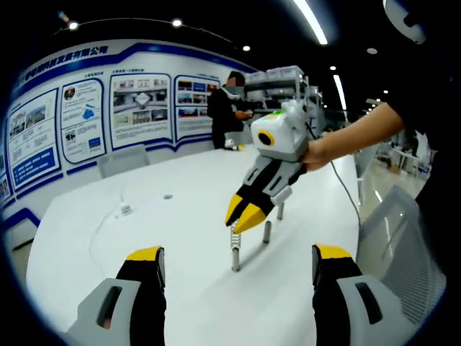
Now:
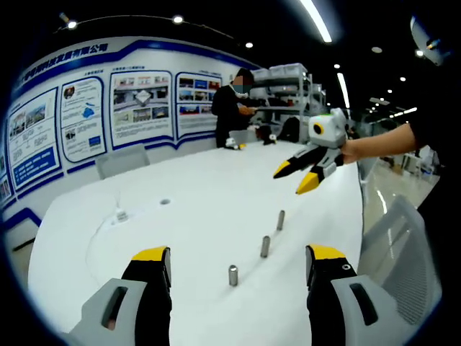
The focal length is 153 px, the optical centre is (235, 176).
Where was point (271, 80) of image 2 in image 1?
[268, 83]
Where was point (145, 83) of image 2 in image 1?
[145, 85]
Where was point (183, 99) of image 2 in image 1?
[182, 102]
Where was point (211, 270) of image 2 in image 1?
[215, 257]
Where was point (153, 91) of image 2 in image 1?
[152, 93]
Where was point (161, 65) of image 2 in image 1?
[160, 68]
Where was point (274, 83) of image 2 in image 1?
[271, 86]
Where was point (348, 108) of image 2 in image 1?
[344, 110]
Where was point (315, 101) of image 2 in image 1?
[312, 103]
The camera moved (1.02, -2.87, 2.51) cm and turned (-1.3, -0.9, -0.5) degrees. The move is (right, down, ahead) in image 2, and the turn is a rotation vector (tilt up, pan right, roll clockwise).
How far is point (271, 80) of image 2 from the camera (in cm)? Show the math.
In image 1: (268, 83)
Lens distortion: too large to triangulate
Depth by eye ≈ 226.7 cm
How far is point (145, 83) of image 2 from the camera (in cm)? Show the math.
In image 1: (145, 85)
Lens distortion: too large to triangulate
Depth by eye ≈ 156.6 cm
